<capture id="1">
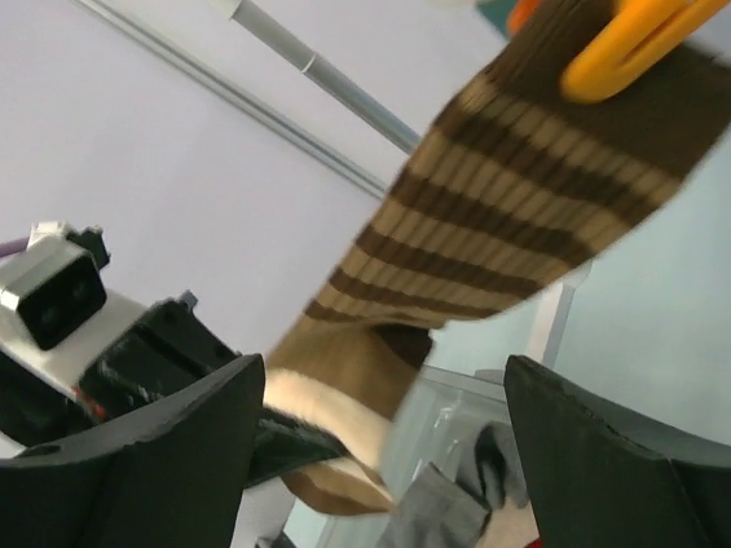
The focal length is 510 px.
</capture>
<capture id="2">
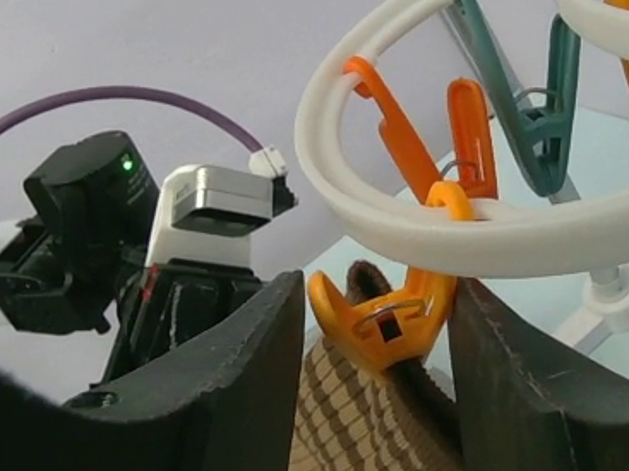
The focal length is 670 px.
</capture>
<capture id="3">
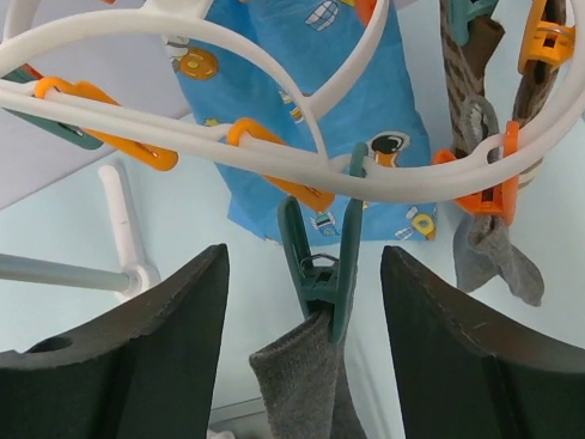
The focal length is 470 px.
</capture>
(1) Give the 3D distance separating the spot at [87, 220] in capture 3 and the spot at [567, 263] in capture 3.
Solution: 0.642 meters.
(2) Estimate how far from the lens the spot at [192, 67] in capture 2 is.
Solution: 0.944 meters.
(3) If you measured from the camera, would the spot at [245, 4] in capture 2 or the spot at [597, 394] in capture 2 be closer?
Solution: The spot at [597, 394] in capture 2.
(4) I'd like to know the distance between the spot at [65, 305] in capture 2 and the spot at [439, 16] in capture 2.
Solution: 0.747 meters.
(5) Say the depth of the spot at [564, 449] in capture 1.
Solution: 0.102 meters.
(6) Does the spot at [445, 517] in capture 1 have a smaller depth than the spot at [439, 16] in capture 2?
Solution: Yes.
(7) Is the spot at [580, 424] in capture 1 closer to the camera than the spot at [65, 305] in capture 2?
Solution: Yes.
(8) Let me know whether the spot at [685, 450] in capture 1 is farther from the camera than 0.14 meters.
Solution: No.
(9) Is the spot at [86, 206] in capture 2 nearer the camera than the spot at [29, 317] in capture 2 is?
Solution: Yes.
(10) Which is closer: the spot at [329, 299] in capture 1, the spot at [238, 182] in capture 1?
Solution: The spot at [329, 299] in capture 1.
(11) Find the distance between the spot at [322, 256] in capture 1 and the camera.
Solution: 1.033 meters.
